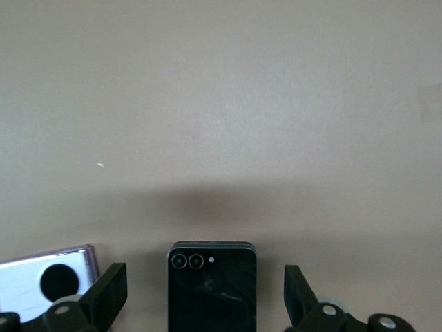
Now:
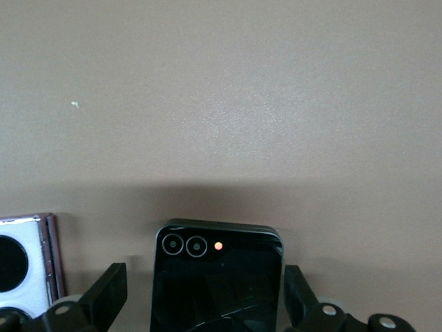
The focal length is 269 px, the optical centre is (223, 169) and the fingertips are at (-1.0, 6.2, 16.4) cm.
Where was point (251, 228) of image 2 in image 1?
[233, 245]
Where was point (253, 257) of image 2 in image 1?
[236, 266]
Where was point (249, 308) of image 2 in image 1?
[237, 309]
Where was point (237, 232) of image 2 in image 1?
[223, 249]
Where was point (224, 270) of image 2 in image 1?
[216, 276]
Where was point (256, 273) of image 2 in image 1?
[239, 277]
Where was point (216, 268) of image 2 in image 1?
[211, 275]
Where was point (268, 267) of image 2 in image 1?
[248, 274]
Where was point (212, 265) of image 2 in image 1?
[208, 273]
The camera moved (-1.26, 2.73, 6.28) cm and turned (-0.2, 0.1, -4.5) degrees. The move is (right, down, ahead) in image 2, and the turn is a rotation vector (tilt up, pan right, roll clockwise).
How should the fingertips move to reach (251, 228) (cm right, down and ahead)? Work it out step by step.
In image 1: (233, 245)
Lens distortion: small
Corrected for the turn = (233, 245) rotated by (0.2, -0.1, 4.5) degrees = (227, 245)
Shift in x = 227 − 251 = -24 px
Pixels from centre = 227 − 223 = 4 px
Depth = (focal length × move right − pixels from centre × move ahead) ÷ shift = (269 × (-1.26) − 4 × 6.28) ÷ (-24) = (-338.94 − 25.12) ÷ (-24) = -364.06 ÷ (-24) = 15.2 cm
Right of the camera = (x − centre x) × depth ÷ focal length = (251 − 223) × 15.2 ÷ 269 = 1.6 cm
Down from the camera = (y − centre y) × depth ÷ focal length = (228 − 169) × 15.2 ÷ 269 = 3.3 cm
Offset = (right, down, depth) − fingertips = (1.6, 3.3, 15.2) − (-1.0, 6.2, 16.4) = (2.6, -2.9, -1.2) cm
Between the fingers? no
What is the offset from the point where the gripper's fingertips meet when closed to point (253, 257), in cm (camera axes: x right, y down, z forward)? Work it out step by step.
In image 1: (236, 266)
Lens distortion: small
Corrected for the turn = (236, 266) rotated by (0.2, -0.1, 4.5) degrees = (228, 266)
Shift in x = 228 − 253 = -25 px
Pixels from centre = 228 − 223 = 5 px
Depth = (focal length × move right − pixels from centre × move ahead) ÷ shift = (269 × (-1.26) − 5 × 6.28) ÷ (-25) = (-338.94 − 31.4) ÷ (-25) = -370.34 ÷ (-25) = 14.8 cm
Right of the camera = (x − centre x) × depth ÷ focal length = (253 − 223) × 14.8 ÷ 269 = 1.7 cm
Down from the camera = (y − centre y) × depth ÷ focal length = (257 − 169) × 14.8 ÷ 269 = 4.8 cm
Offset = (right, down, depth) − fingertips = (1.7, 4.8, 14.8) − (-1.0, 6.2, 16.4) = (2.7, -1.4, -1.6) cm
Between the fingers? maybe
